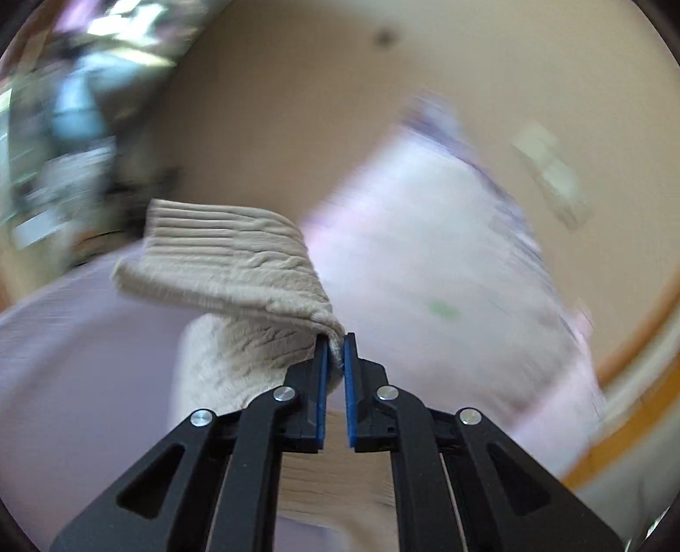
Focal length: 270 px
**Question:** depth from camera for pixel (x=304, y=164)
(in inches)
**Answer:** 18.1 inches

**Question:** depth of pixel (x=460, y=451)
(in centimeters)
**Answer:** 5.7 centimeters

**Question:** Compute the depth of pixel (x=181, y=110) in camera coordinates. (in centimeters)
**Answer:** 43.7 centimeters

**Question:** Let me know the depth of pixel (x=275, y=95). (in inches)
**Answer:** 16.5 inches

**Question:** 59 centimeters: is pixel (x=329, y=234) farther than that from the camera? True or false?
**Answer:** false

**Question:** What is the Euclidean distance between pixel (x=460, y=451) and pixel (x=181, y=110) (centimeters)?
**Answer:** 68.7 centimeters

